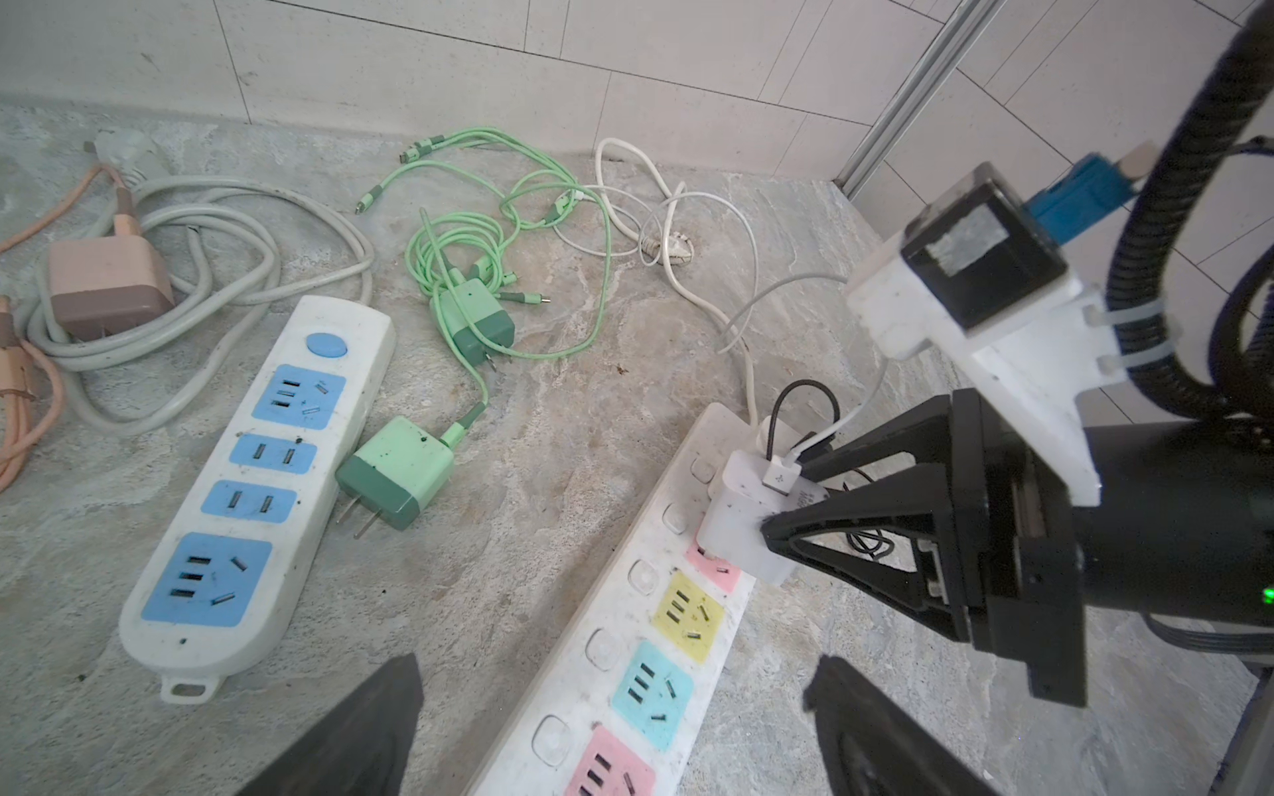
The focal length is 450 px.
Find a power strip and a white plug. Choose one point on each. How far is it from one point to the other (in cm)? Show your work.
Power strip: at (661, 619), depth: about 23.2 cm
White plug: at (737, 517), depth: about 23.8 cm
Offset across the image: about 6.3 cm
Depth offset = 23.8 - 23.2 = 0.6 cm
Total distance = sqrt(offset across the image^2 + depth offset^2) = sqrt(6.3^2 + 0.6^2) = 6.3 cm
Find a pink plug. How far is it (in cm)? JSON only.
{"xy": [107, 290], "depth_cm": 22.7}
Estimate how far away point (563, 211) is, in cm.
41.8
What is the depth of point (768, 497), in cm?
23.4
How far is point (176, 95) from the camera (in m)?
0.36
